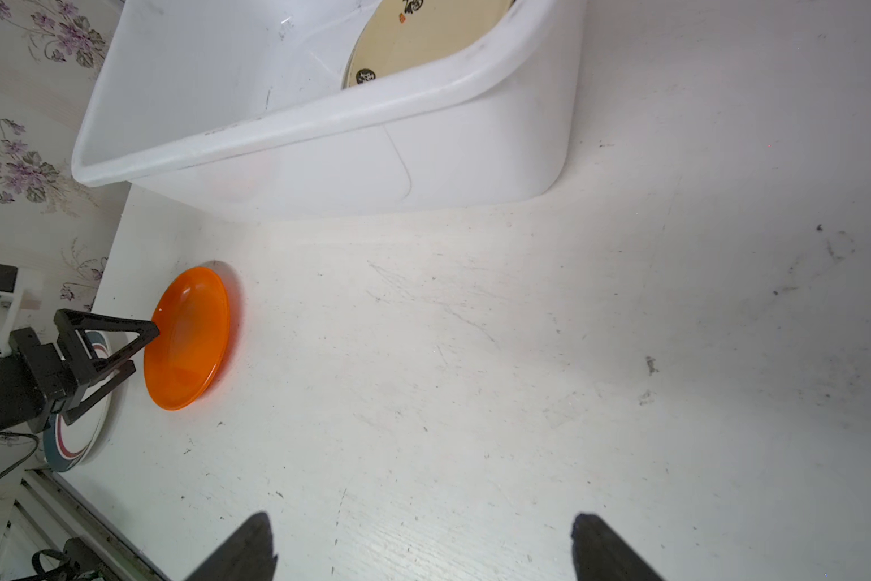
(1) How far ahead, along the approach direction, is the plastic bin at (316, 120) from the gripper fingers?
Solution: 13.6 centimetres.
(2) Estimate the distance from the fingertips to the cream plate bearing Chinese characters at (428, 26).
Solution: 34.0 centimetres.
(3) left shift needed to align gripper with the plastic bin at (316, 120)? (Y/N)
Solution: Y.
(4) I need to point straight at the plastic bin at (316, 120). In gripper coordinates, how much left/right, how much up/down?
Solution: 4.8 centimetres left, 8.5 centimetres up.
